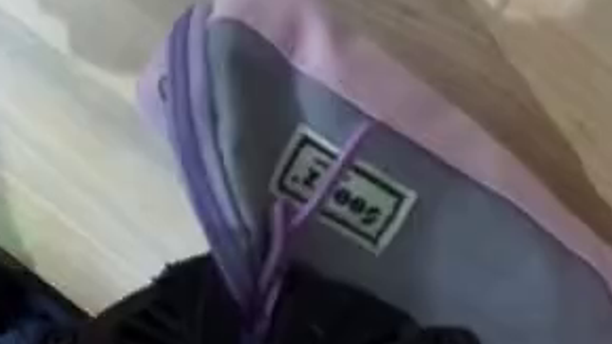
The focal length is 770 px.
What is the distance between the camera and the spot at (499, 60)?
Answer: 291mm
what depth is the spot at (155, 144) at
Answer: 372mm
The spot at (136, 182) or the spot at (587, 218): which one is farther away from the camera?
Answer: the spot at (136, 182)
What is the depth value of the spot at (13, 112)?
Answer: 399mm
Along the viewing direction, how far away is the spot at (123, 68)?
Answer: 359mm
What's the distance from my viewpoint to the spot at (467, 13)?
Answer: 288mm
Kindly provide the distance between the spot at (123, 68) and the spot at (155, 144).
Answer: 39mm
